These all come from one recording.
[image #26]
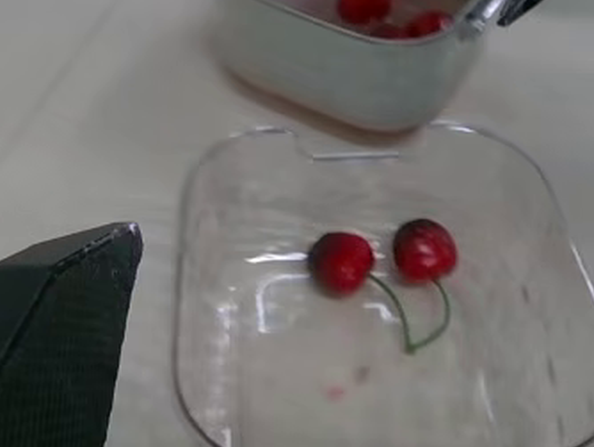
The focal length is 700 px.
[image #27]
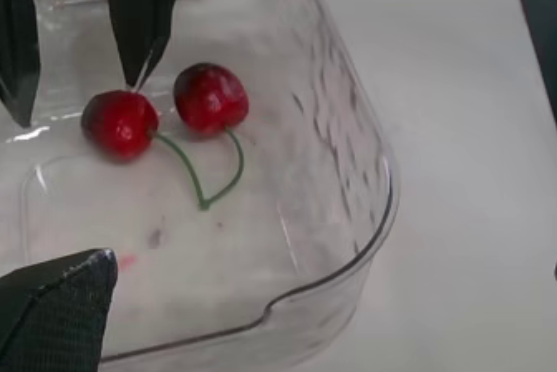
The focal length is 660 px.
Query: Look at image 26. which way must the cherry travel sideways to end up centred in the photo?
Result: left
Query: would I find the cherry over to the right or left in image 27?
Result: left
